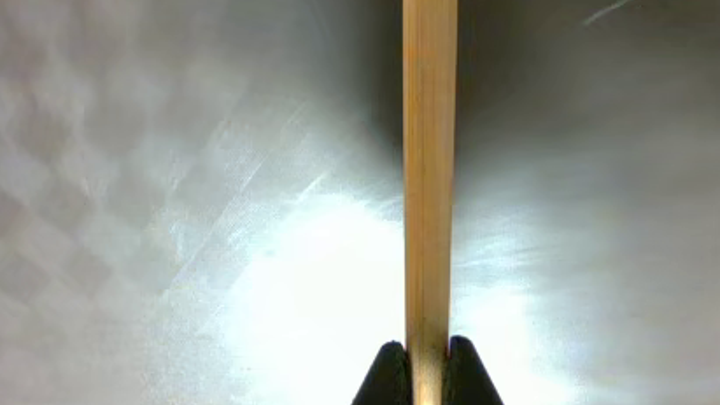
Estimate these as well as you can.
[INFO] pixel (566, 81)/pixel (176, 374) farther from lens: Pixel (176, 374).
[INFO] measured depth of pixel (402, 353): 3.5 in.
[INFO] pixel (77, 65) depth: 5.2 in.
